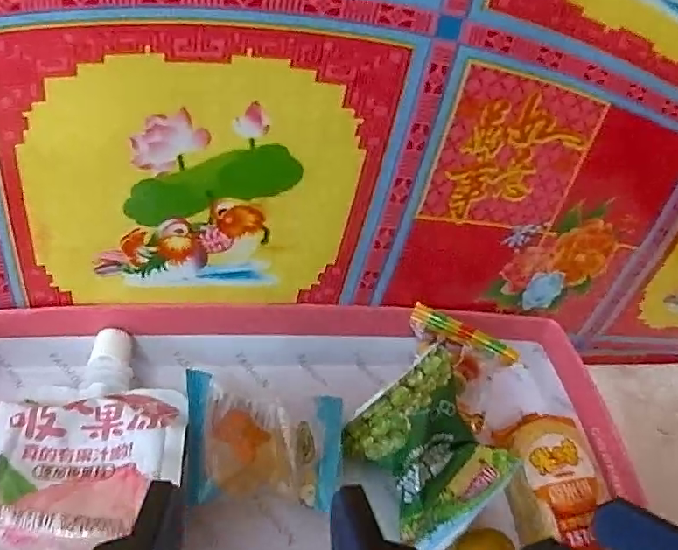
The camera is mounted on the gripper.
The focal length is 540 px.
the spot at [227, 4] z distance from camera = 0.132 meters
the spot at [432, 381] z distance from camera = 0.192 meters
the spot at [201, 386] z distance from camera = 0.179 meters
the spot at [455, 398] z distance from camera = 0.194 meters
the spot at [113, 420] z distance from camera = 0.159 meters
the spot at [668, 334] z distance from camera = 0.298 meters
